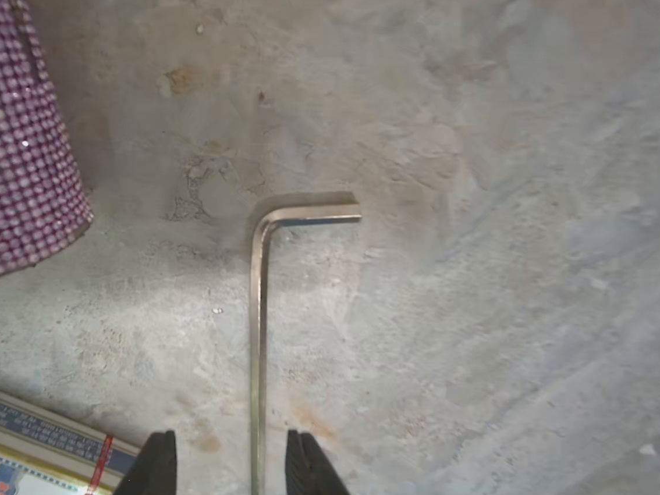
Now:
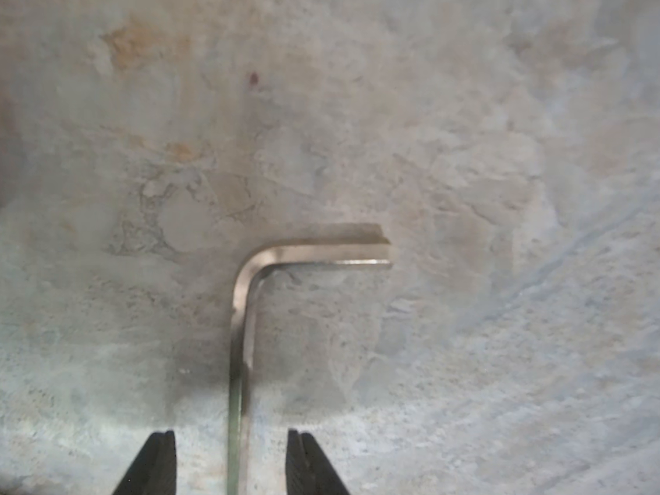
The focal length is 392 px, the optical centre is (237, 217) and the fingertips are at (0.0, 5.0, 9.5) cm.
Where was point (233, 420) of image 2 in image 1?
[254, 351]
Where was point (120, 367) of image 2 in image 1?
[170, 308]
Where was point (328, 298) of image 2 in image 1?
[319, 249]
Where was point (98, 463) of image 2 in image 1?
[151, 391]
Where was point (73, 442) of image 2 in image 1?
[133, 373]
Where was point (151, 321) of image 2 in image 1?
[193, 271]
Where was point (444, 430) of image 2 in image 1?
[417, 357]
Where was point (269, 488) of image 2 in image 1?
[283, 413]
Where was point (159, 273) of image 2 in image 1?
[199, 233]
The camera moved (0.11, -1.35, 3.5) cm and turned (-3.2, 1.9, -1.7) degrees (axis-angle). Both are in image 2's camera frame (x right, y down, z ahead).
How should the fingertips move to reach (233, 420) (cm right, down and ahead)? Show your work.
In image 1: (254, 351)
Lens distortion: small
Corrected for the turn = (254, 351) rotated by (3.2, -1.9, 1.7) degrees = (237, 327)
Disparity in y = 327 − 420 = -93 px
Pixels from centre = 327 − 217 = 110 px
Depth = (focal length × move down − pixels from centre × move ahead) / disparity = (392 × (-1.35) − 110 × 3.5) / (-93) = (-529.2 − 385) / (-93) = -914.2 / (-93) = 9.8 cm
Right of the camera ≈ -0.1 cm
Down from the camera ≈ 4.8 cm
From the fingertips = (right, down, depth) − fingertips = (-0.1, 4.8, 9.8) − (0.0, 5.0, 9.5) = (-0.1, -0.2, 0.3) cm
Between the fingers? yes
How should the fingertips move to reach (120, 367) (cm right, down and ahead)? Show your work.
In image 1: (170, 308)
Lens distortion: small
Corrected for the turn = (170, 308) rotated by (3.2, -1.9, 1.7) degrees = (155, 283)
Disparity in y = 283 − 367 = -84 px
Pixels from centre = 283 − 217 = 66 px
Depth = (focal length × move down − pixels from centre × move ahead) / disparity = (392 × (-1.35) − 66 × 3.5) / (-84) = (-529.2 − 231) / (-84) = -760.2 / (-84) = 9.1 cm
Right of the camera ≈ -2.7 cm
Down from the camera ≈ 3.2 cm
From the fingertips = (right, down, depth) − fingertips = (-2.7, 3.2, 9.1) − (0.0, 5.0, 9.5) = (-2.7, -1.8, -0.4) cm
Between the fingers? no
